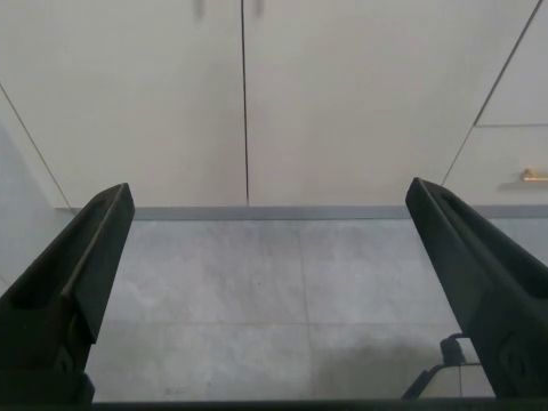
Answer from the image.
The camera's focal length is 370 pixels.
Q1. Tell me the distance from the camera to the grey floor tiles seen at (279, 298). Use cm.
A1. 85.8 cm.

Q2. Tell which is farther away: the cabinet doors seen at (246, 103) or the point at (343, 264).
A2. The point at (343, 264).

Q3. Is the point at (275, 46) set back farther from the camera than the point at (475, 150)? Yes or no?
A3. No.

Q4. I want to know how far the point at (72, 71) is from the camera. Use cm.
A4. 58.5 cm.

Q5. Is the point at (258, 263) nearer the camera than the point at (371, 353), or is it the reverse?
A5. The point at (371, 353).

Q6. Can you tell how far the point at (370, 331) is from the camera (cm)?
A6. 81.7 cm.

